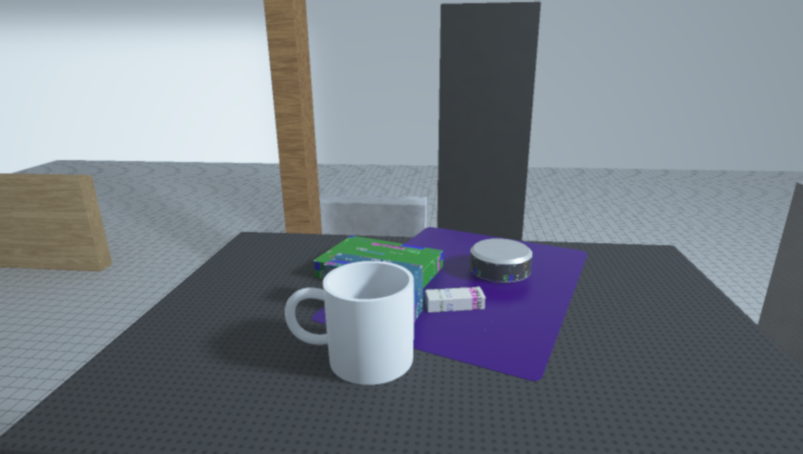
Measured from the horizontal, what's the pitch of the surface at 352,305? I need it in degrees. 89 deg
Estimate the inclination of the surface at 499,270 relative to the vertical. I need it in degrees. 0 deg
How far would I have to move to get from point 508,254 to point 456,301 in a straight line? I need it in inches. 4.8 inches
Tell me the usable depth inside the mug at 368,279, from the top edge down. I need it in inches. 3.2 inches
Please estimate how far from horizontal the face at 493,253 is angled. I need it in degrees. 0 deg
